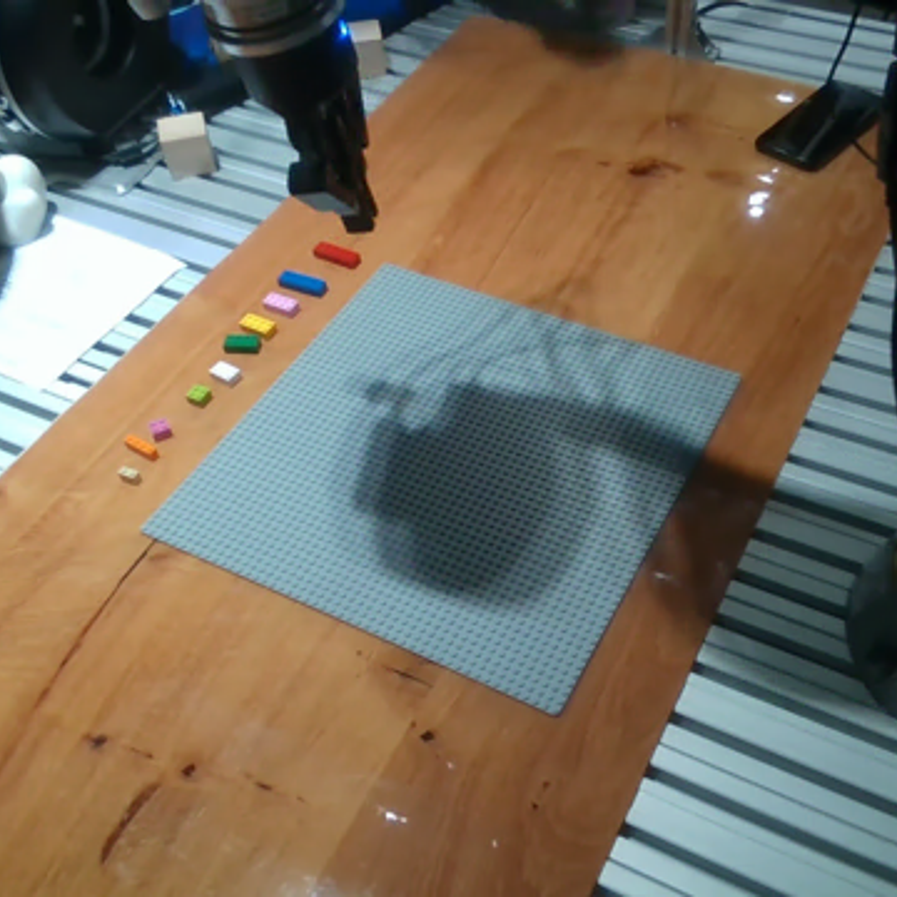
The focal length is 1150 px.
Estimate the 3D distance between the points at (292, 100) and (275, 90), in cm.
1.2
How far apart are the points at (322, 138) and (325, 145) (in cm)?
0.6
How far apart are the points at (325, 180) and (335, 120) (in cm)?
4.3
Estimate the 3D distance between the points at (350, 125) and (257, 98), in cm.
8.0
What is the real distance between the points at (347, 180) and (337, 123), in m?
0.045
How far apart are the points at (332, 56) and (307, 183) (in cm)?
8.0
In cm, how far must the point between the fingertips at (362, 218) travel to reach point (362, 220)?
2.5
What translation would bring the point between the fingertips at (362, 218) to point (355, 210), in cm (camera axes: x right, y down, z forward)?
-0.1, 0.2, -3.4
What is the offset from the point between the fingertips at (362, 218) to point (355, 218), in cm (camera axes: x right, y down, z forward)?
-0.1, 0.7, -3.5
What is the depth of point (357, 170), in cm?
82.8
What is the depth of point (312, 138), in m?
0.739
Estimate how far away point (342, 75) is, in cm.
72.5
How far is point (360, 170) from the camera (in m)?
0.828
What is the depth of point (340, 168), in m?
0.782
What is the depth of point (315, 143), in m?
0.742
